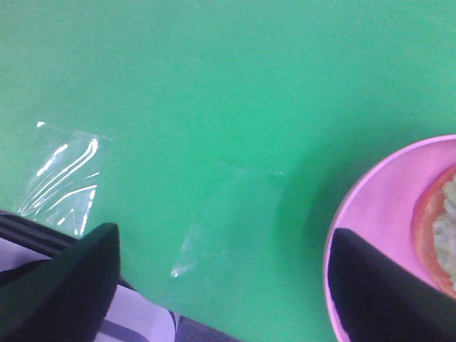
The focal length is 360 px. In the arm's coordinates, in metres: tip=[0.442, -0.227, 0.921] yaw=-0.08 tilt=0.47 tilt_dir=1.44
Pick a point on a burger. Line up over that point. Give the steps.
Burger: pixel (440, 235)
Going straight down, the gripper lands at: (217, 218)
Offset right in the image ≈ 0.143 m
Offset up in the image ≈ -0.007 m
Image right, in the arm's axes = (cos(yaw), sin(yaw)) = (cos(-0.08), sin(-0.08)) = (0.997, -0.080)
Image up, in the arm's axes = (-sin(yaw), cos(yaw)) = (0.080, 0.997)
Move = offset right * image right + offset up * image up = 0.143 * (0.997, -0.080) + (-0.007) * (0.080, 0.997) = (0.142, -0.018) m
Goal = tip + move = (0.442, -0.227) + (0.142, -0.018) = (0.584, -0.245) m
Length of the move = sqrt(0.142^2 + (-0.018)^2) = 0.143 m
Lined up before the move (within 0.02 m)? 0.143 >= 0.02, so no
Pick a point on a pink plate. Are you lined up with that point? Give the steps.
Pink plate: pixel (385, 207)
Going straight down, the gripper lands at: (217, 218)
Offset right in the image ≈ 0.131 m
Offset up in the image ≈ 0.009 m
Image right, in the arm's axes = (cos(yaw), sin(yaw)) = (cos(-0.08), sin(-0.08)) = (0.997, -0.080)
Image up, in the arm's axes = (-sin(yaw), cos(yaw)) = (0.080, 0.997)
Move = offset right * image right + offset up * image up = 0.131 * (0.997, -0.080) + 0.009 * (0.080, 0.997) = (0.131, -0.002) m
Goal = tip + move = (0.442, -0.227) + (0.131, -0.002) = (0.573, -0.229) m
Length of the move = sqrt(0.131^2 + (-0.002)^2) = 0.131 m
Lined up (within 0.02 m)? 0.131 >= 0.02, so no
